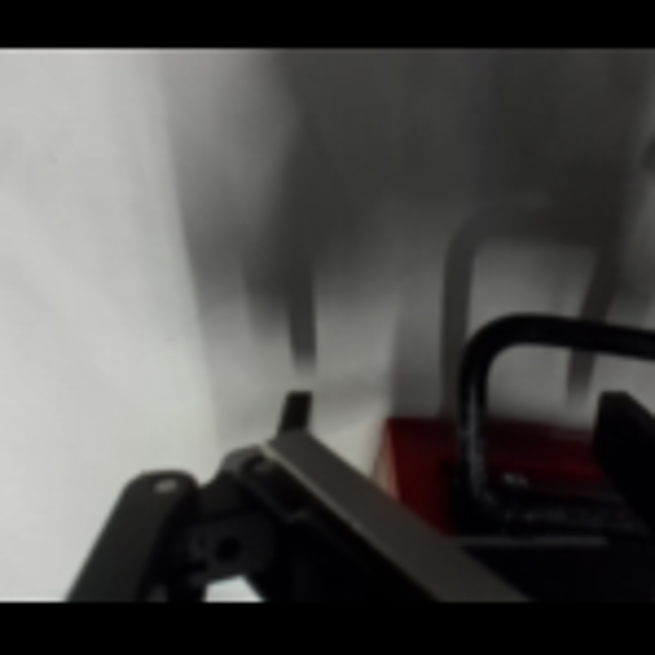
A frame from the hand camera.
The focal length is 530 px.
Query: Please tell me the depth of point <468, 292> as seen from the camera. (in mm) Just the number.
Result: 162
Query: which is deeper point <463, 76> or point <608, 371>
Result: point <608, 371>
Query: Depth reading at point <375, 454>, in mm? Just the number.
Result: 200
